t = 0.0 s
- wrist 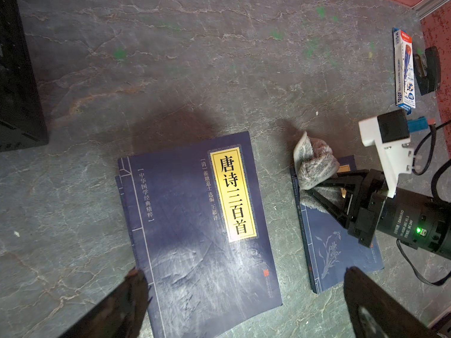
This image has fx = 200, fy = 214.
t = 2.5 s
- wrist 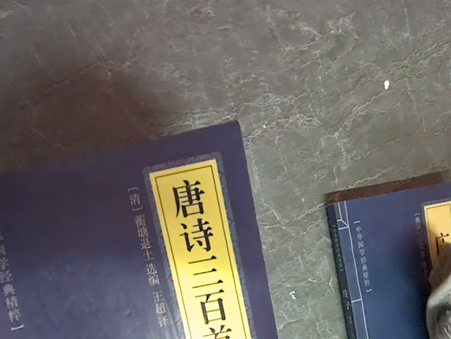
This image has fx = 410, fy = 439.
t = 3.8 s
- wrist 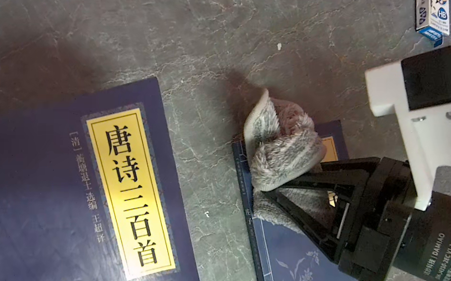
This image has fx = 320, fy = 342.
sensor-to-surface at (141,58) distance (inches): 10.3
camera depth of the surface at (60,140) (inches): 6.3
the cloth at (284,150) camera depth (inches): 10.4
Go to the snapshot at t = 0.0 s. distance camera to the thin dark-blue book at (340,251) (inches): 12.3
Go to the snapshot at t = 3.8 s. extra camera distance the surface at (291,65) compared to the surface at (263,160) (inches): 3.9
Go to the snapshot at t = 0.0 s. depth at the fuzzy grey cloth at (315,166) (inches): 10.4
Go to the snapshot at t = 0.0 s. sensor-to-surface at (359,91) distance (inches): 15.4
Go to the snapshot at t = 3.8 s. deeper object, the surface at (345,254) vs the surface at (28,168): surface at (345,254)
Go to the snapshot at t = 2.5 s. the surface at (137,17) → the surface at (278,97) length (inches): 4.2
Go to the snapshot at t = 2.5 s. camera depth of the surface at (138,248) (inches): 7.0
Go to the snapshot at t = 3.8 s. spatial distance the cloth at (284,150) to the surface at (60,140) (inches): 6.6
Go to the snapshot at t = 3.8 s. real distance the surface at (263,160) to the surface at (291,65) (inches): 5.4
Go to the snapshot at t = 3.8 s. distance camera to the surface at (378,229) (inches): 9.0
